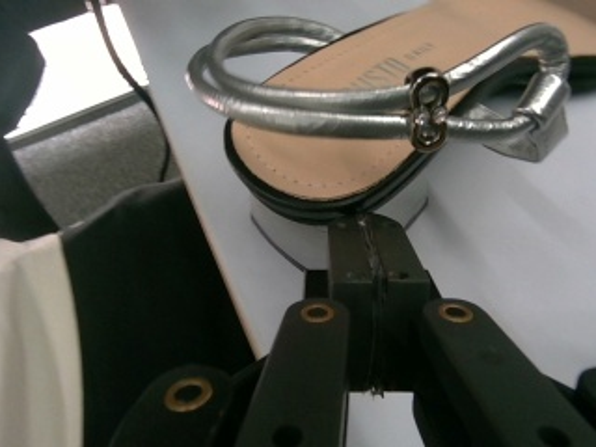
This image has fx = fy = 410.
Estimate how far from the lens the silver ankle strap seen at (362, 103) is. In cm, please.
8.2 centimeters
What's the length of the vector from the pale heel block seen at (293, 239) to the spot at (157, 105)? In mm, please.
101 millimeters
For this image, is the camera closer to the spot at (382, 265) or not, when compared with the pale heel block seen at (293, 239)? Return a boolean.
True
